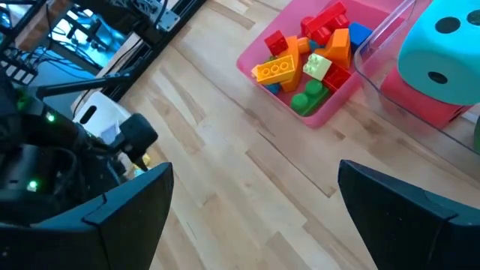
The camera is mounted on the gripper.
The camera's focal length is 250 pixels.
vertical gripper jog to the teal black-dotted die seen at (442,52) in wrist frame (cm; use signs: + is down): -4.9
the teal black-dotted die seen at (442,52) approach depth from the jaw tips (cm): 12.2
the red die seen at (424,97) distance from fingertips (cm): 26.0
